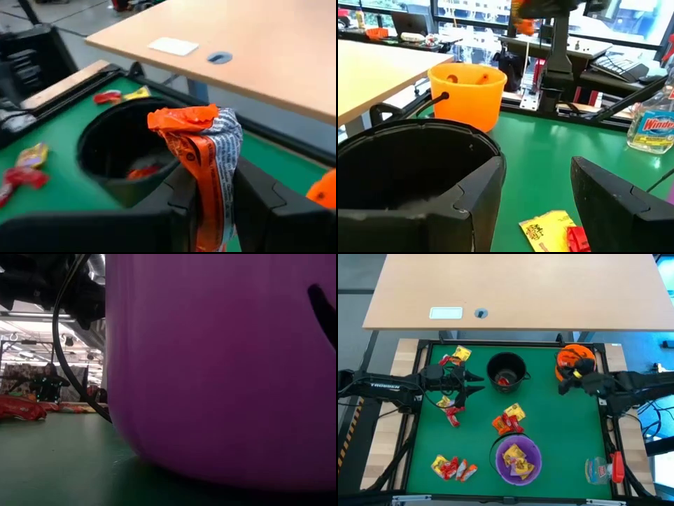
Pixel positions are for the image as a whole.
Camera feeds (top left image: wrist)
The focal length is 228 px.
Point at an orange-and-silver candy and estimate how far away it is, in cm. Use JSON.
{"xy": [206, 151], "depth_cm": 8.0}
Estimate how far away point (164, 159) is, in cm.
44.8
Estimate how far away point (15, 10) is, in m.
3.906
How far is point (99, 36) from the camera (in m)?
0.965
